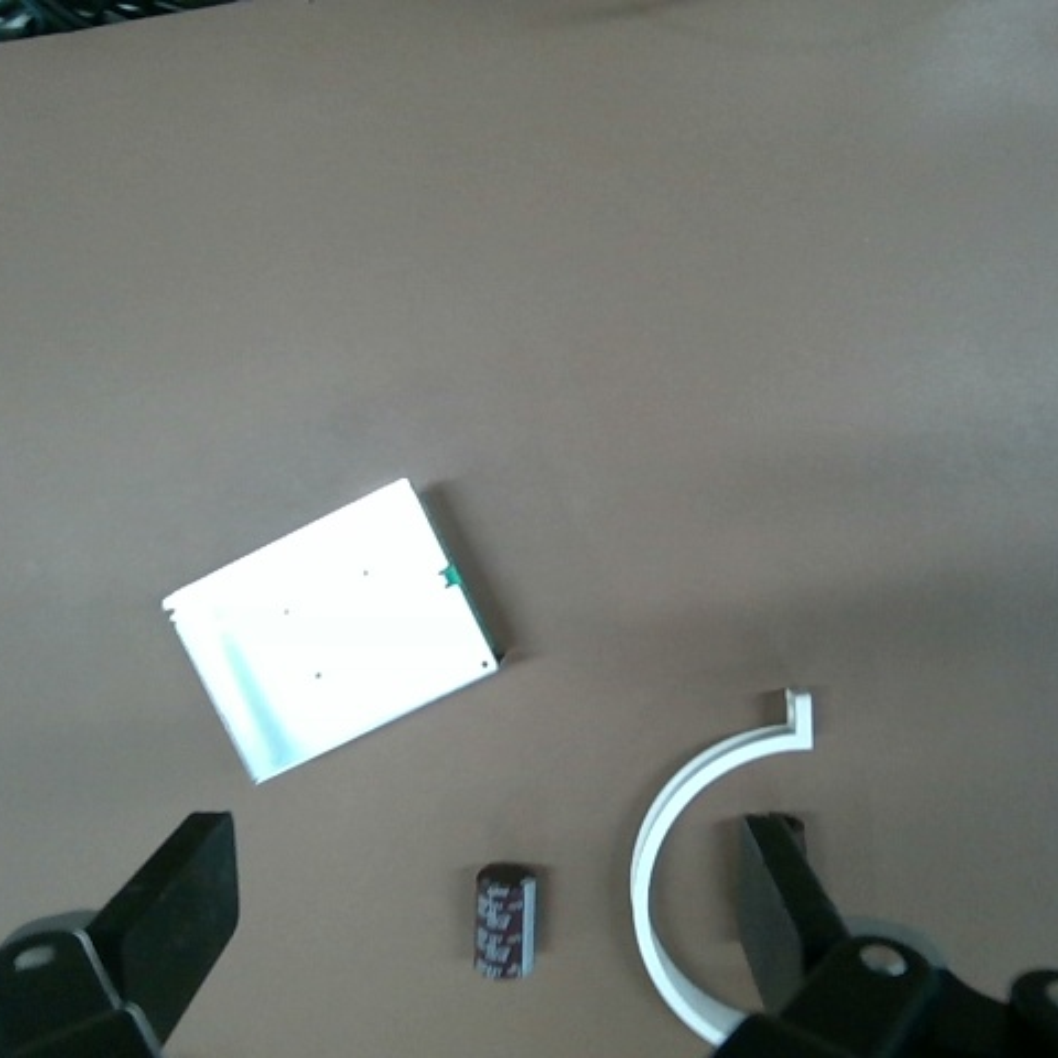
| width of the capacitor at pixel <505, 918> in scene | 3.0 cm |
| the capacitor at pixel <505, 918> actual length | 5.3 cm |
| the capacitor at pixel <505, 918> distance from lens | 40.9 cm |
